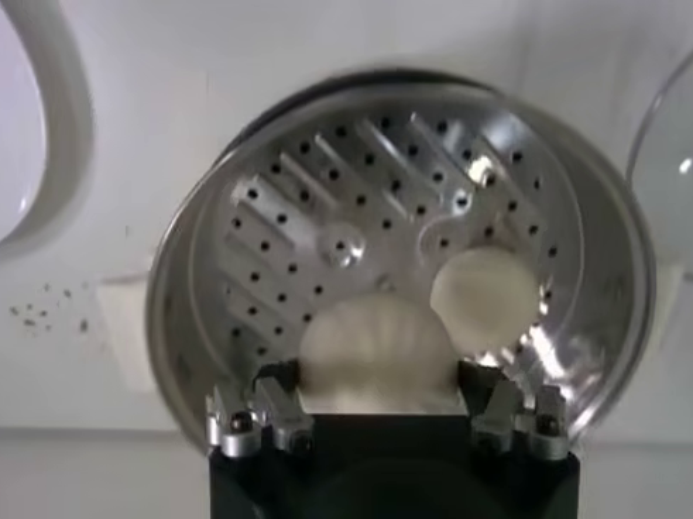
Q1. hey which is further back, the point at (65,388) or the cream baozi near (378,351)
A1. The point at (65,388).

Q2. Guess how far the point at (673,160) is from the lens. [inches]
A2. 18.3 in.

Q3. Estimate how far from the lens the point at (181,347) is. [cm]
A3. 30.3 cm.

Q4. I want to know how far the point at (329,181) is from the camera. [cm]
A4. 30.9 cm.

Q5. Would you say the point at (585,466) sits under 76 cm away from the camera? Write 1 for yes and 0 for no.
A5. 1

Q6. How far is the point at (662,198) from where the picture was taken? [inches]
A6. 18.9 in.

